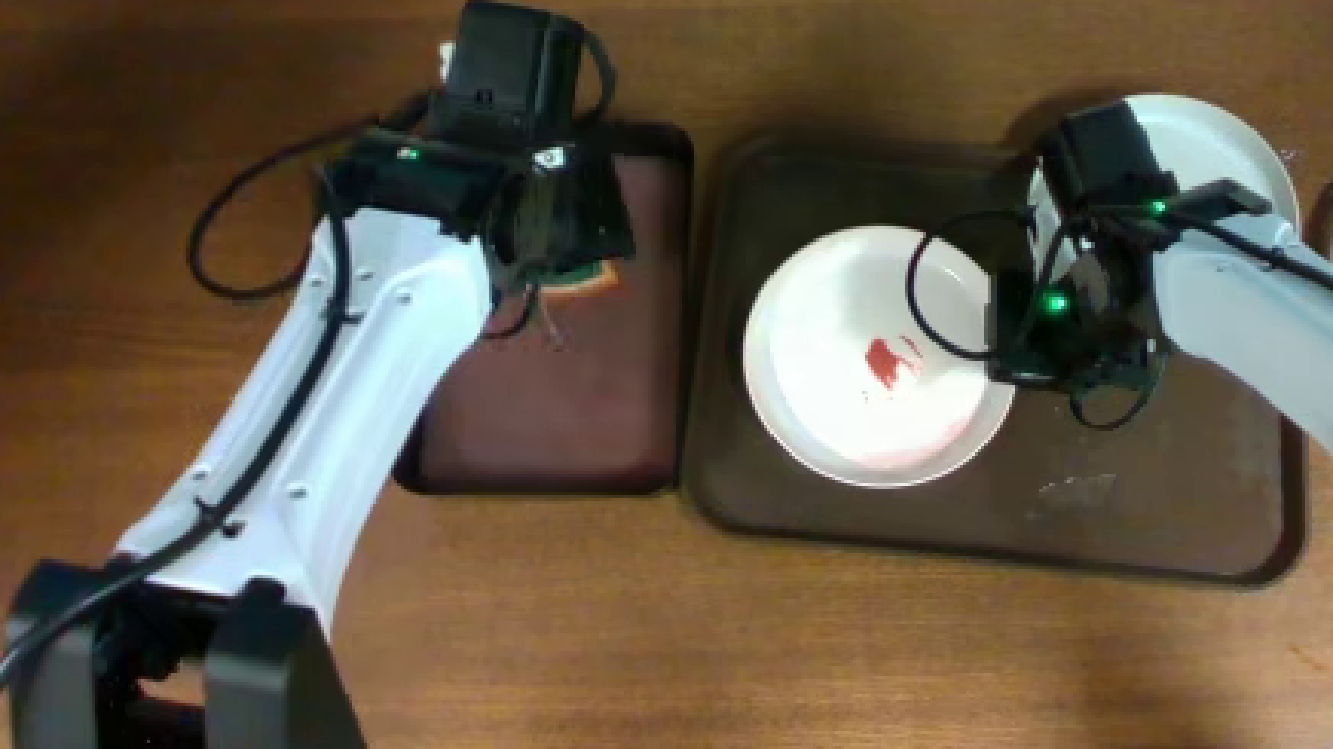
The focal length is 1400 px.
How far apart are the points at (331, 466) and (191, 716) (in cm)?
9.5
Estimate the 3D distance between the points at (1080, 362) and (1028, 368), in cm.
3.1
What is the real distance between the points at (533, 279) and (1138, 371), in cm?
36.6
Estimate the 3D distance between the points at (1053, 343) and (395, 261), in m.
0.42
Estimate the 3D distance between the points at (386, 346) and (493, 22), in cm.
18.8
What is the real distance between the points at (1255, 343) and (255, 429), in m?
0.40
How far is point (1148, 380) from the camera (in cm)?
85.0
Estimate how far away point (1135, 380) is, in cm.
84.8
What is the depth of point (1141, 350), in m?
0.86
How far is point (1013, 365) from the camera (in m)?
0.83
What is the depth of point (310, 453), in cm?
47.3
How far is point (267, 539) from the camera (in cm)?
44.7
